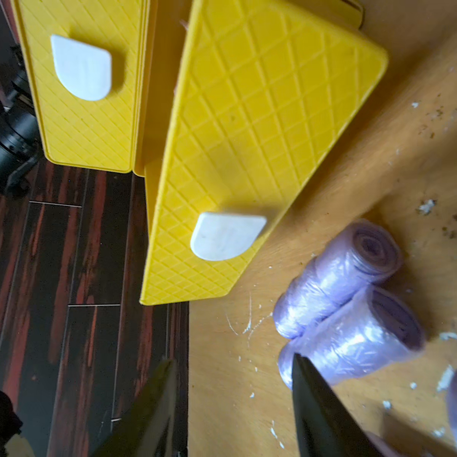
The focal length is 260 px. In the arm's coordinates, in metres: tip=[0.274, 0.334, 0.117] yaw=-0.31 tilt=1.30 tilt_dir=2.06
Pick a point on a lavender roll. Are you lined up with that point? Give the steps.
Lavender roll: pixel (355, 341)
Going straight down, the gripper lands at: (394, 357)
Gap right in the image ≈ -0.014 m
Gap up in the image ≈ 0.006 m
Image right, in the arm's axes = (cos(yaw), sin(yaw)) = (cos(-0.31), sin(-0.31)) = (0.952, -0.305)
Image up, in the arm's axes = (-sin(yaw), cos(yaw)) = (0.305, 0.952)
Move = gap right × image right + gap up × image up = -0.014 × (0.952, -0.305) + 0.006 × (0.305, 0.952) = (-0.011, 0.010) m
Goal = tip + move = (0.274, 0.334) + (-0.011, 0.010) = (0.263, 0.344) m
Length of the move = √((-0.011)² + 0.010²) = 0.015 m
Lined up (within 0.02 m)? 0.015 < 0.02, so yes
